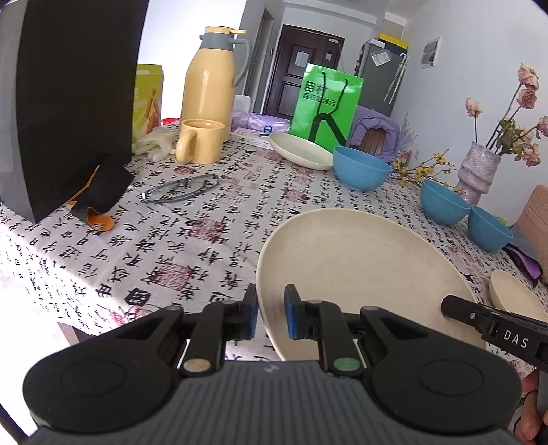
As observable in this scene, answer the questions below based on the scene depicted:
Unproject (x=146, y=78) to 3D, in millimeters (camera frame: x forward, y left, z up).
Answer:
(450, 284, 335)

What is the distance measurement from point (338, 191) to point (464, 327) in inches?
15.89

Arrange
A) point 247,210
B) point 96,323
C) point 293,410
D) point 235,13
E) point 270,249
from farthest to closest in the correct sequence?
point 235,13 > point 247,210 > point 96,323 > point 270,249 > point 293,410

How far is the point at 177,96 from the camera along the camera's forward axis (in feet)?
8.641

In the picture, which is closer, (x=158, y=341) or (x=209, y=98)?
(x=158, y=341)

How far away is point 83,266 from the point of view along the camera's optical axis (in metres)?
0.212

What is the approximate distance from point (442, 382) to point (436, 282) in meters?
0.187

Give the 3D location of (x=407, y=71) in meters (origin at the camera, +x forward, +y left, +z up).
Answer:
(2.299, -1.588, 1.848)

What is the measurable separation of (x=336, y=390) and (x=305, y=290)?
0.133 meters

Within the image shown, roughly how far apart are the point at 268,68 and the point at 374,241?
185.97 inches

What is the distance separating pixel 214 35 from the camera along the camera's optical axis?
473mm

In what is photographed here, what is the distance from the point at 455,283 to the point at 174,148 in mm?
546

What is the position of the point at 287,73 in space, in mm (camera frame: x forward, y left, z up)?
(4214, -266, 2929)

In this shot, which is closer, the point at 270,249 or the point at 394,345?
the point at 394,345

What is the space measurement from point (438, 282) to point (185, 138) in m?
0.440

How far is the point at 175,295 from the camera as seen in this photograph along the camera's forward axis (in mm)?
220

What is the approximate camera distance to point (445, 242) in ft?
1.482

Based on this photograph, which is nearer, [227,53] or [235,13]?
[227,53]

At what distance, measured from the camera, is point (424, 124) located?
1.828m

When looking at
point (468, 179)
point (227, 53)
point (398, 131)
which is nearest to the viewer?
point (227, 53)

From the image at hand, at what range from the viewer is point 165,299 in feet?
0.699

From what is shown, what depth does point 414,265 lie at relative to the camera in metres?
0.213

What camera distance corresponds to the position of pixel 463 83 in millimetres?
1184
